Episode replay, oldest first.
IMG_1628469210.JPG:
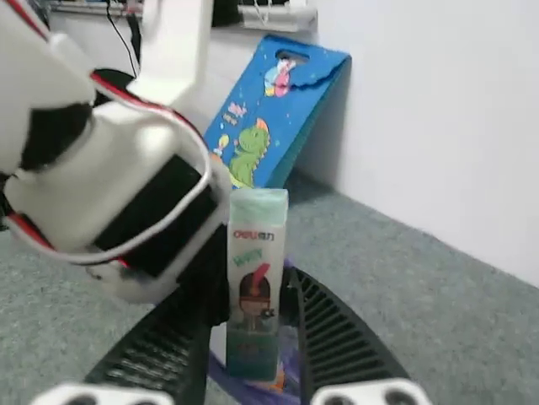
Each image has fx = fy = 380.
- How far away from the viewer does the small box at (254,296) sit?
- 11.9cm.
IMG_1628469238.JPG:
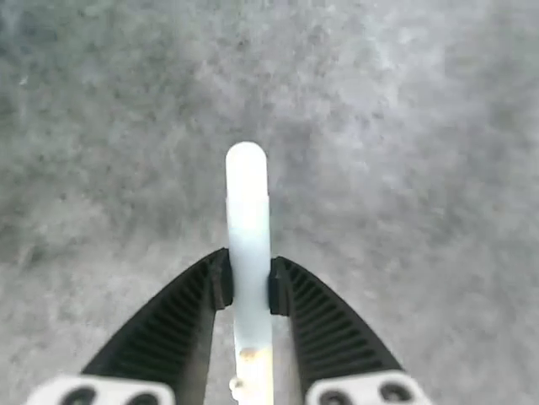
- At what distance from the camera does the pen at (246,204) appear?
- 11.4cm.
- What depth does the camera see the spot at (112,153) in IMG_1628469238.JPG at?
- 13.7cm.
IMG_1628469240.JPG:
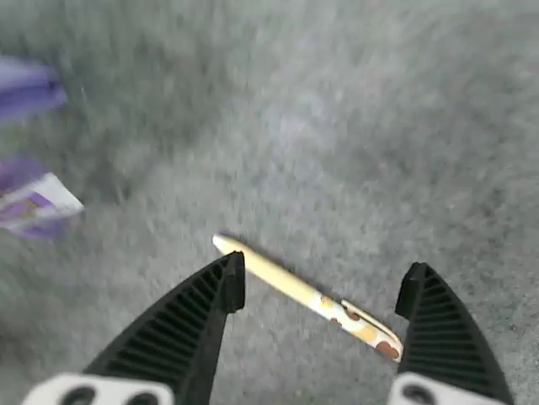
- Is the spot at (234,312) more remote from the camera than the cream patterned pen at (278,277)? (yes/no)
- No.
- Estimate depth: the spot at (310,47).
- 22.8cm.
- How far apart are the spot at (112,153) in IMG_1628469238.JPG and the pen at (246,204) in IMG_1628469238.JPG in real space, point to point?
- 5.8cm.
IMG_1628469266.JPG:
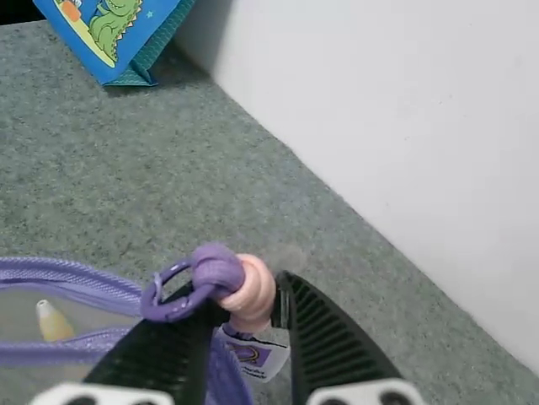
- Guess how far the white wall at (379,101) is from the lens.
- 43.9cm.
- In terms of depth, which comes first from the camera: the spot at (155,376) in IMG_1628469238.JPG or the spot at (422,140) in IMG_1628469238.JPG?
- The spot at (155,376) in IMG_1628469238.JPG.
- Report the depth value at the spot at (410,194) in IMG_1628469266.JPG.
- 46.1cm.
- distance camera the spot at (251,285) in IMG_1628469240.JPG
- 23.5cm.
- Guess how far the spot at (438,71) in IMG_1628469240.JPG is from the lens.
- 23.0cm.
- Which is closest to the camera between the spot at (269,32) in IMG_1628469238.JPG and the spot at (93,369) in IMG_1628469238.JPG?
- The spot at (93,369) in IMG_1628469238.JPG.
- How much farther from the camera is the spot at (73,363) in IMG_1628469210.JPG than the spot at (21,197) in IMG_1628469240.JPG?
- 11.0cm.
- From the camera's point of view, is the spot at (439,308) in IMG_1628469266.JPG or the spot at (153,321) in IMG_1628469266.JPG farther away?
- The spot at (439,308) in IMG_1628469266.JPG.
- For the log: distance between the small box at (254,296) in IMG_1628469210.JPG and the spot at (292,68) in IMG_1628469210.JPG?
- 53.2cm.
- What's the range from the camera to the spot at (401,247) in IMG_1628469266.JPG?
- 49.9cm.
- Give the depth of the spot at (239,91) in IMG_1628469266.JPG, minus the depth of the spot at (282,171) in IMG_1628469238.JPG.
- 43.6cm.
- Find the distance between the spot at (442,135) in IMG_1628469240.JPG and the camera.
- 23.1cm.
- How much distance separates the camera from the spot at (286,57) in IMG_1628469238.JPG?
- 13.2cm.
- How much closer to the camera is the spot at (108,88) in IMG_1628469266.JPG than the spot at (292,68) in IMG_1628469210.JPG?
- 7.8cm.
